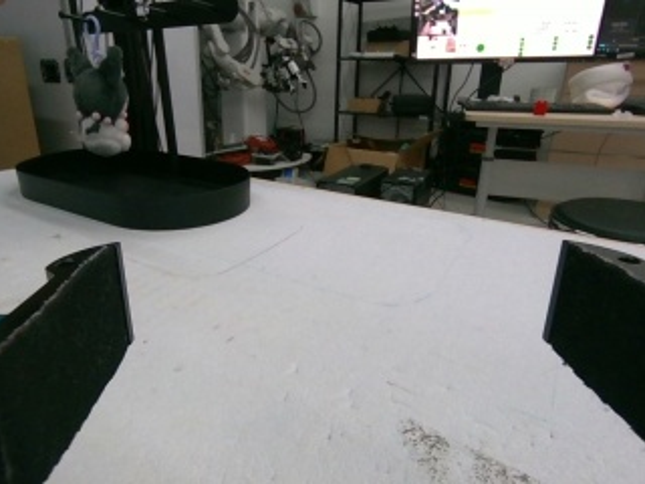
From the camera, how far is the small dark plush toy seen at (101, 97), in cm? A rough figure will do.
Approx. 50 cm
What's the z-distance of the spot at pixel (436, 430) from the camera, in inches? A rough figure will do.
Approx. 7 in
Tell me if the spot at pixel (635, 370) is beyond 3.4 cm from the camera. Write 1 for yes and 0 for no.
1
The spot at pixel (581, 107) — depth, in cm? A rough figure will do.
Approx. 140 cm
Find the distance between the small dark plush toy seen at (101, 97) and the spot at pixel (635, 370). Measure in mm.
Approx. 564 mm
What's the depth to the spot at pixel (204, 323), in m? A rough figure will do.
Approx. 0.24 m
